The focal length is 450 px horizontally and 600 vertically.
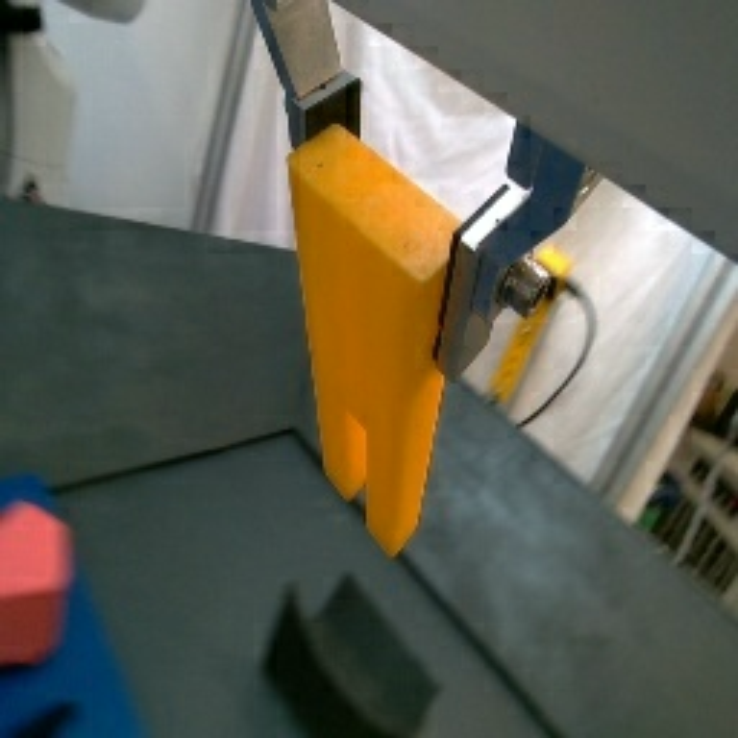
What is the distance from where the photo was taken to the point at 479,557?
1.794 feet

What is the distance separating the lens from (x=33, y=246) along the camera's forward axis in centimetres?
42.1

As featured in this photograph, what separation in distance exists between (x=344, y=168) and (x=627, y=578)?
0.547 meters

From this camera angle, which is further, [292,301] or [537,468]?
[292,301]

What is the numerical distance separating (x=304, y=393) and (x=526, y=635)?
38.0 cm

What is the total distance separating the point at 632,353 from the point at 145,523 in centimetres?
62.0

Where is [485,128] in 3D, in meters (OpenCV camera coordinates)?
(0.207, -0.302, 0.740)

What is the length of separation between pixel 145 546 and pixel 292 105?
385mm

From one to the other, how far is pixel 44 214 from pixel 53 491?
199mm

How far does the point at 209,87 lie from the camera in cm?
101.1

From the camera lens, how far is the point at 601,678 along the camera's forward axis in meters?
0.480

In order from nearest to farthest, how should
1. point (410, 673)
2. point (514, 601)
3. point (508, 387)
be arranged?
point (410, 673) < point (514, 601) < point (508, 387)

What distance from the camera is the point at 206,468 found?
1.746ft

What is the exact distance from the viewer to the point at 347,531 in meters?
0.561

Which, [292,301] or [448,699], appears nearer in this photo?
[448,699]

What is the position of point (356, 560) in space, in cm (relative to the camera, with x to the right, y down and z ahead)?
(-0.5, 16.6, 53.0)

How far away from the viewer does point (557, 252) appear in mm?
652

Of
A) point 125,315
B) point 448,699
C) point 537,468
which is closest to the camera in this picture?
point 448,699

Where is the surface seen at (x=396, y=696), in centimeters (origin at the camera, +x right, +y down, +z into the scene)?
(3.3, 22.0, 40.6)

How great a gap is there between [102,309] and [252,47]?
69.8 centimetres

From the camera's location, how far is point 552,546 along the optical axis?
1.780 feet

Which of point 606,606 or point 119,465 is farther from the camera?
point 606,606

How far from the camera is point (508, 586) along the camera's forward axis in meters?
0.529
